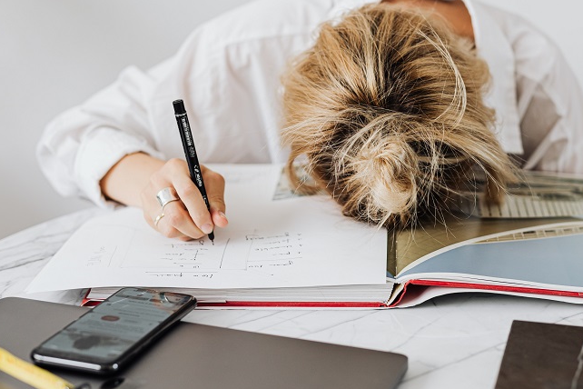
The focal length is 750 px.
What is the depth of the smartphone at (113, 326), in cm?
59.4
